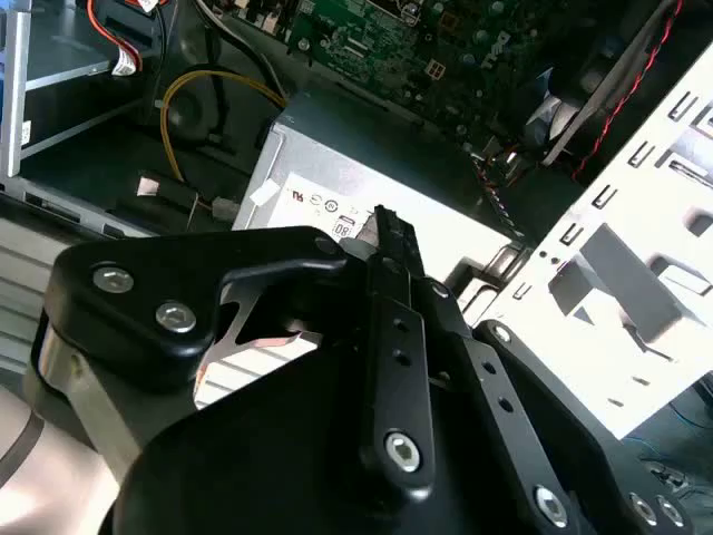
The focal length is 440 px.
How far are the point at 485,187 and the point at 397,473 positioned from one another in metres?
0.247

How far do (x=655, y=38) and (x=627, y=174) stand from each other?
2.09 inches

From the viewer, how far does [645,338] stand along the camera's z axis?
28.0 cm

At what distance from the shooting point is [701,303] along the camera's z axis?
0.427 m

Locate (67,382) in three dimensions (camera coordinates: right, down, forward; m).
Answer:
(-0.051, 0.021, 0.078)

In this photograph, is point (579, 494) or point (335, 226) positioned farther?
point (335, 226)

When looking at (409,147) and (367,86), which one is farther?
(367,86)

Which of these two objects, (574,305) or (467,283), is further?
(574,305)

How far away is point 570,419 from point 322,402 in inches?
2.23

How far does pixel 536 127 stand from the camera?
251 mm

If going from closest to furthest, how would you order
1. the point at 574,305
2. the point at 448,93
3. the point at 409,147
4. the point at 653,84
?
the point at 653,84 → the point at 409,147 → the point at 448,93 → the point at 574,305

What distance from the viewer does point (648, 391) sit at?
19.60 inches

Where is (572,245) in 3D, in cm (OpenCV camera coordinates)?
(10.4, -0.9, 21.0)

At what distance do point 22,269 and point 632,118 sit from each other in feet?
1.011

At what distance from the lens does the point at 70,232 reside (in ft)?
0.728

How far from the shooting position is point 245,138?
35.7cm

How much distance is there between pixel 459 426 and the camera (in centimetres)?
8.5

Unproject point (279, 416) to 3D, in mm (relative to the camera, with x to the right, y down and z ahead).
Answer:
(-12, 25, 71)

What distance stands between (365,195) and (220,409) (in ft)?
0.525

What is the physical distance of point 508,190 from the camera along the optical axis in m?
0.278

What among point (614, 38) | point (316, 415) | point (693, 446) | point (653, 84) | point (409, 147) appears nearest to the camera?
point (316, 415)

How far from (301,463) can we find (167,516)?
0.020 metres

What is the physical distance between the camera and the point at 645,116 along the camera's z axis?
183 mm
